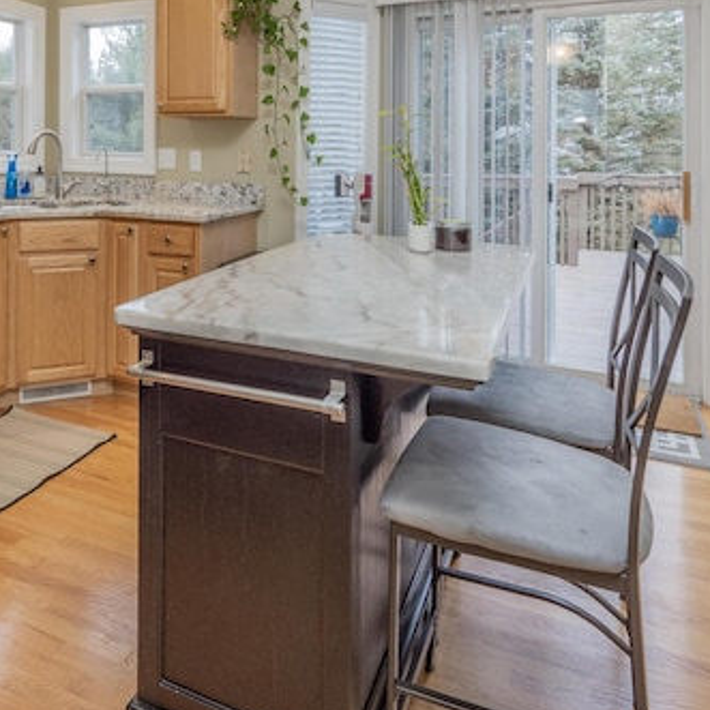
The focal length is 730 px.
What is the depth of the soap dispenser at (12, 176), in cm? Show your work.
Edge pixels: (11, 153), (11, 200)
Real span ≈ 27.6 cm
Span in pixels = 200 − 153 = 47 px
Depth = focal length × real span / span in pixels = 730 × 27.6 / 47 = 428.7 cm
